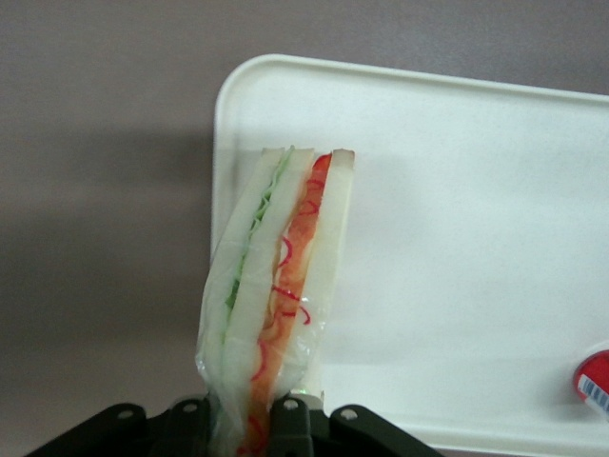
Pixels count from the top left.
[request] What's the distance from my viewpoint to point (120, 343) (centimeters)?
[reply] ~27.2 centimeters.
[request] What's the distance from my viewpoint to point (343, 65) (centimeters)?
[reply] ~21.2 centimeters.
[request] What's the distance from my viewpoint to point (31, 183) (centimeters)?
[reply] ~23.5 centimeters.
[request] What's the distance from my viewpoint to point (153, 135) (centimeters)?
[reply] ~22.6 centimeters.
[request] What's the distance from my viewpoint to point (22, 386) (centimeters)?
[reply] ~28.3 centimeters.
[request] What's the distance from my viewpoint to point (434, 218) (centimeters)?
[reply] ~24.4 centimeters.
